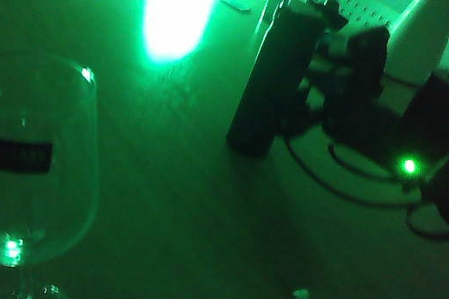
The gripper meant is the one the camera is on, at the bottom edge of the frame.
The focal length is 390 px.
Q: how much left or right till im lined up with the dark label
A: Estimate: 2.1 inches left.
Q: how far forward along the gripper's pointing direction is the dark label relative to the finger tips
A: About 3.0 inches, forward only.
